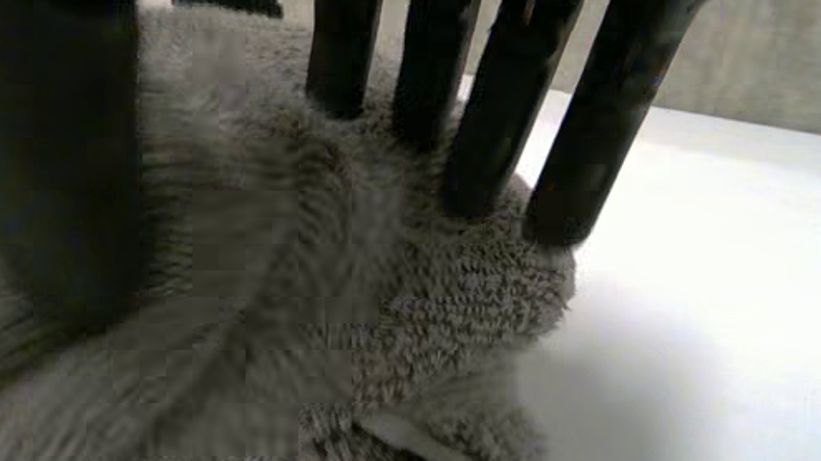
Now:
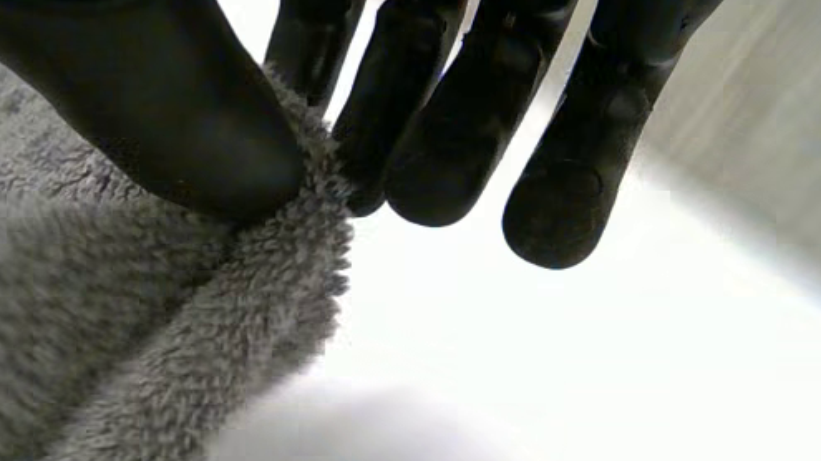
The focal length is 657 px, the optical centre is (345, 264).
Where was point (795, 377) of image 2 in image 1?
out of view
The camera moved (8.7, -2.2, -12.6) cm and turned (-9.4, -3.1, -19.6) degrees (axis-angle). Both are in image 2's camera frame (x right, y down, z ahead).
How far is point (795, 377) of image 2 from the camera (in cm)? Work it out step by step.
Same point in image 1: out of view, so can't triangulate
Depth ≈ 46.0 cm
